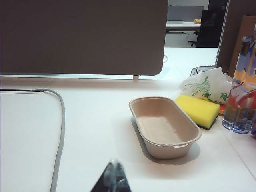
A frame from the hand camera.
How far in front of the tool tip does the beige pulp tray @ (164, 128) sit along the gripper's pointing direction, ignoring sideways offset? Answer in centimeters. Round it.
25 centimeters

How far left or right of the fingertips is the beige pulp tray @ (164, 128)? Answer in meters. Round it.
0.08 meters right

